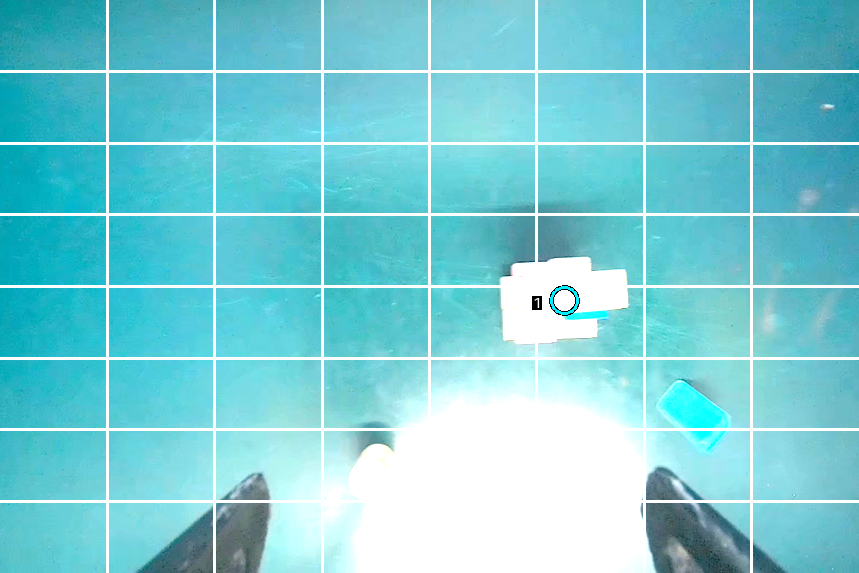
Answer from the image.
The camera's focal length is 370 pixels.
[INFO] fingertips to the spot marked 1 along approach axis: 154 mm
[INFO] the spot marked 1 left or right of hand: right
